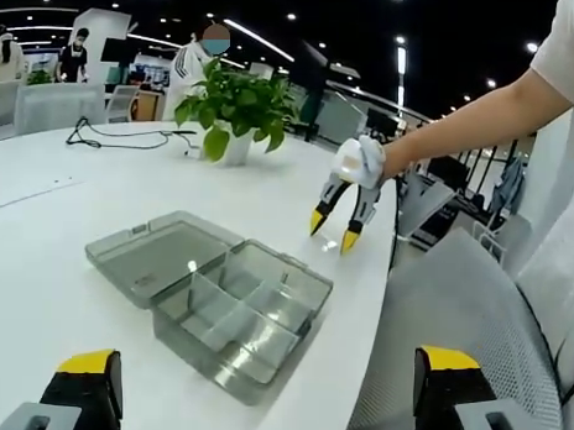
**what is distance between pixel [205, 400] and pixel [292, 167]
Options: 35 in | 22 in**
35 in

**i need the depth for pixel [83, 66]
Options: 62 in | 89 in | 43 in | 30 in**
89 in

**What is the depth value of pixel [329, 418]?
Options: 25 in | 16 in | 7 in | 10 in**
7 in

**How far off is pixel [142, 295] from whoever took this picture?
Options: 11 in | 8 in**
8 in

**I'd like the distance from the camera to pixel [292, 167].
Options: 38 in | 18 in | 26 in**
38 in

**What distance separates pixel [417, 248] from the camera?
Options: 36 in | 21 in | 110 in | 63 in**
110 in

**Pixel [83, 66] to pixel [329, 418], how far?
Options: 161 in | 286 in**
161 in

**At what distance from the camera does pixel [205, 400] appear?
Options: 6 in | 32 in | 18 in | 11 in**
6 in

